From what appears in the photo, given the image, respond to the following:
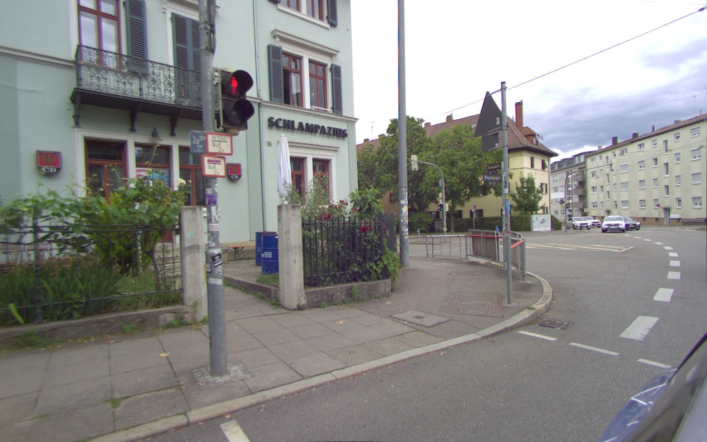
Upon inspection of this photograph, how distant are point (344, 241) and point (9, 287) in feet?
15.5

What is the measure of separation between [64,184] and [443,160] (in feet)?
110

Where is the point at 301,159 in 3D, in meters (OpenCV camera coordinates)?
(-1.74, -2.02, 13.43)

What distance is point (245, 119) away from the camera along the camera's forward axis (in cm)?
370

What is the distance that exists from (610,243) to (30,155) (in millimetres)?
22743

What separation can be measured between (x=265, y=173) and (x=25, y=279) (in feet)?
27.1

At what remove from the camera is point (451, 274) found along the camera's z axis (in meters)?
9.66

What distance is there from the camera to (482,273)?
32.1 ft

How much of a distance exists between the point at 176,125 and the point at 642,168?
6873cm

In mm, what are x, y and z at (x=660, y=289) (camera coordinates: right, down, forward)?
(6453, 1449, 7575)

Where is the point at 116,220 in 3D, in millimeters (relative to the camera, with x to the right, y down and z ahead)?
(-2947, 49, 4637)

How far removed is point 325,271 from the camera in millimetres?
6655

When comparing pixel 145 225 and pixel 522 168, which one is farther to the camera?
pixel 522 168

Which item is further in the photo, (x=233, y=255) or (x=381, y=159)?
(x=381, y=159)

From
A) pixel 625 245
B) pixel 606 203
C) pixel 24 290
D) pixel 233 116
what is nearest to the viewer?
pixel 233 116

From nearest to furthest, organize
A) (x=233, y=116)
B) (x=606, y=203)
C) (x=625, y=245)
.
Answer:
(x=233, y=116), (x=625, y=245), (x=606, y=203)

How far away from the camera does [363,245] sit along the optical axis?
7.17 meters

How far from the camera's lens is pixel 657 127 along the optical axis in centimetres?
6182

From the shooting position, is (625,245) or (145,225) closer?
(145,225)

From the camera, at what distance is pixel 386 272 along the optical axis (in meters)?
7.40

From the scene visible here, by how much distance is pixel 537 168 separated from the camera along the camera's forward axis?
143ft

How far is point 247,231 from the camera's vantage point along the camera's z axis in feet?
37.7

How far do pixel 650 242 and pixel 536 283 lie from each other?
1469cm
